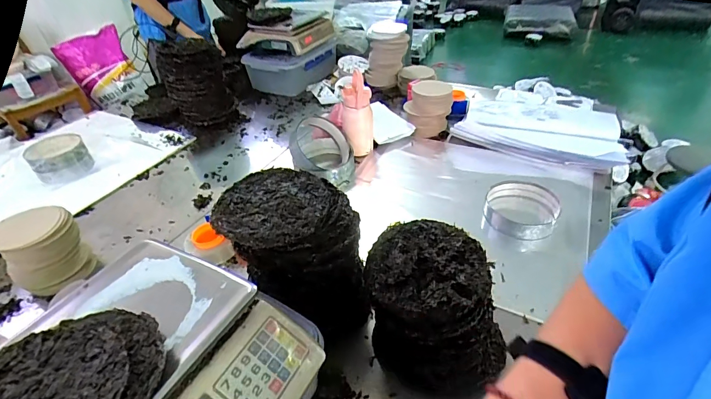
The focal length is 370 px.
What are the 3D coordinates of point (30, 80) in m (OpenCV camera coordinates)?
(-1.884, -0.688, 2.147)

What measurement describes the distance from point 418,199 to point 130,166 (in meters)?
0.936

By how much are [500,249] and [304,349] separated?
0.642 meters

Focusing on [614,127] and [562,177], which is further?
[614,127]

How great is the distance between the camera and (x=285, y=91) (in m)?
1.692

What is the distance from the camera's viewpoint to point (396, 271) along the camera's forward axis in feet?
1.957

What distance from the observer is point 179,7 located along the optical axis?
1.639m

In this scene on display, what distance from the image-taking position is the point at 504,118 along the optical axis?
136.1cm

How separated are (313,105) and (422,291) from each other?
3.697 ft

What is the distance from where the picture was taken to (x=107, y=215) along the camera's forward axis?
3.405 ft

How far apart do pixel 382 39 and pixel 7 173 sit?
1.388 metres

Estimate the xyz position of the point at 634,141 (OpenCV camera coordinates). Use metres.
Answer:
(1.708, -0.358, 2.268)

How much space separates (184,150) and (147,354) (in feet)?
3.358

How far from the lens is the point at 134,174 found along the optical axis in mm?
1189

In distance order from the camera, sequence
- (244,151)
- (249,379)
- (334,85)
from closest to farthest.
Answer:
(249,379)
(244,151)
(334,85)

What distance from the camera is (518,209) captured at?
1091mm

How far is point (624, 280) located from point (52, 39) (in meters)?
2.770

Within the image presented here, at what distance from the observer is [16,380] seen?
0.374 meters

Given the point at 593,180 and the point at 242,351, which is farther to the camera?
the point at 593,180

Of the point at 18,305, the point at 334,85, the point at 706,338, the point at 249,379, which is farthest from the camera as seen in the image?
the point at 334,85

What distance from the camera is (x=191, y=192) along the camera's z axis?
111.7cm

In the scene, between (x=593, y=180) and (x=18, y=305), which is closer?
(x=18, y=305)

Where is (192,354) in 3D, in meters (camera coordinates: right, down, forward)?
(-0.186, 0.176, 0.422)
